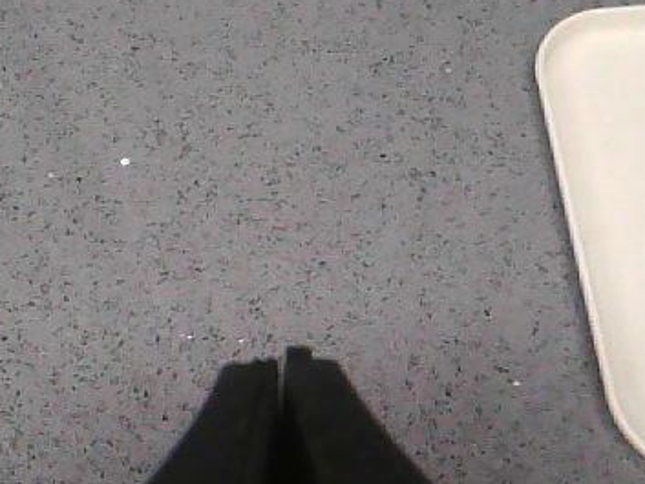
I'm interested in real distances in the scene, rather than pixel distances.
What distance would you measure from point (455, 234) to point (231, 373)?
29.3cm

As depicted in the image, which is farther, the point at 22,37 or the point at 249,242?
the point at 22,37

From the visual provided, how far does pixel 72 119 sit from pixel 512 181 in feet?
0.70

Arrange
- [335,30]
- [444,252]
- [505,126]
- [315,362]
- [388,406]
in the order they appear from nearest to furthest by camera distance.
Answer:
[315,362]
[388,406]
[444,252]
[505,126]
[335,30]

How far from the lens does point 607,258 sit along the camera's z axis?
39.4 centimetres

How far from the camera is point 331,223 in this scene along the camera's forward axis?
40.6cm

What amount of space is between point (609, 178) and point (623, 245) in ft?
0.11

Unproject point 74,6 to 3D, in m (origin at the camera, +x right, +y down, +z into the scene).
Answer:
(-0.131, -0.124, 0.465)

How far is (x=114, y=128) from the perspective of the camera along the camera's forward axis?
431 mm

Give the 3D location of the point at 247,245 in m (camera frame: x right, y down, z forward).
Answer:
(-0.034, 0.002, 0.403)

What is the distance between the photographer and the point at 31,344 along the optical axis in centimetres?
38.4

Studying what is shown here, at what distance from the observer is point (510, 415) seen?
1.204 ft

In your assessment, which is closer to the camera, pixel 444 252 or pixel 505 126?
pixel 444 252

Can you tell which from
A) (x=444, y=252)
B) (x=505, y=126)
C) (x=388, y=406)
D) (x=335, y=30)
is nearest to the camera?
(x=388, y=406)

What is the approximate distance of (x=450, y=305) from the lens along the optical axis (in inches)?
15.28

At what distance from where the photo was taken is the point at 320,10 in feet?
1.51

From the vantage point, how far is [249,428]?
0.10m

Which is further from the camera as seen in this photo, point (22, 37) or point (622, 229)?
point (22, 37)

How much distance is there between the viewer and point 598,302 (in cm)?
38.5

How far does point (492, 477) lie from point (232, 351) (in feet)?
0.38

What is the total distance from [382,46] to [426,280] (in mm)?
129

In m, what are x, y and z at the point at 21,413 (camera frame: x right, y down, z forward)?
(-0.125, 0.071, 0.371)

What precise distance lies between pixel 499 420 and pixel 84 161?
0.22m
